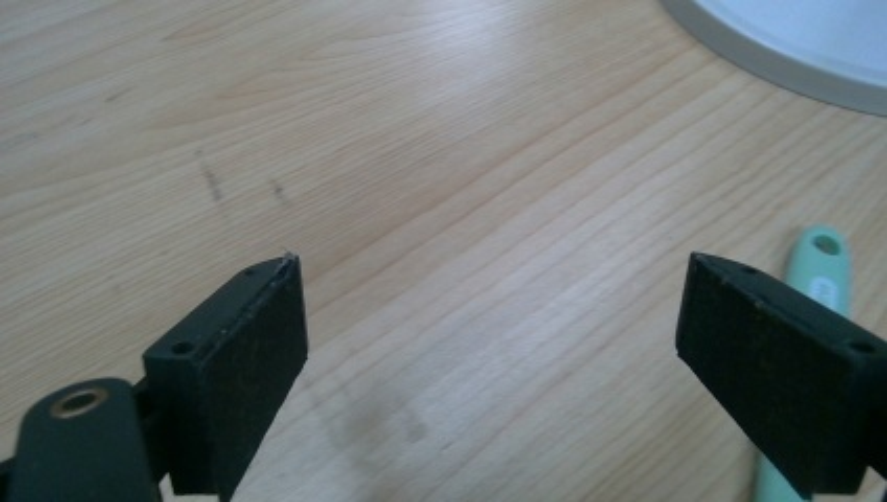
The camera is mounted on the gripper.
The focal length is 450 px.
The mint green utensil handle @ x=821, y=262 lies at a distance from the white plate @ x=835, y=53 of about 10.1 cm.
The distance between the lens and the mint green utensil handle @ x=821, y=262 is 13.7 cm.
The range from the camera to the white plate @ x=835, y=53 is 17.9 cm.
